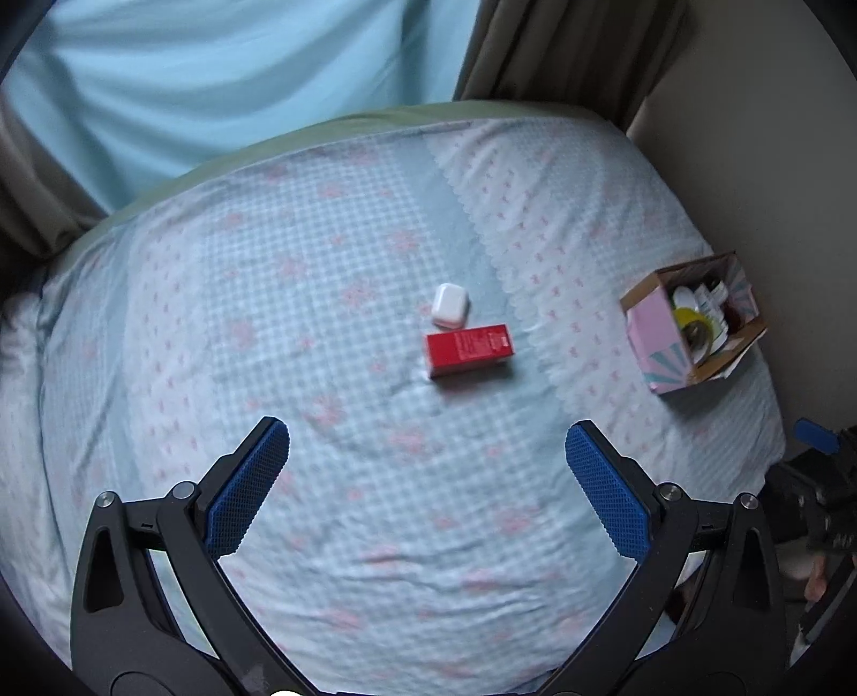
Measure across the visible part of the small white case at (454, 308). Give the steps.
Physical span ≈ 4.8 cm
Endpoints: (433, 303), (468, 312)
Span in the image = sqrt((468 - 433)^2 + (312 - 303)^2) = 36 px
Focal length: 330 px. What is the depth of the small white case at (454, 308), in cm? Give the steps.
Distance from the camera = focal length * physical span / span in the image = 330 * 4.8 / 36 = 44.0 cm
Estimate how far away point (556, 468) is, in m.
0.368
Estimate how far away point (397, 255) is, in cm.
45.6
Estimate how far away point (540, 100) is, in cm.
70.9
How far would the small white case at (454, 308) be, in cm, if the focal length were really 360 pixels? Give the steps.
Distance from the camera = focal length * physical span / span in the image = 360 * 4.8 / 36 = 48.0 cm
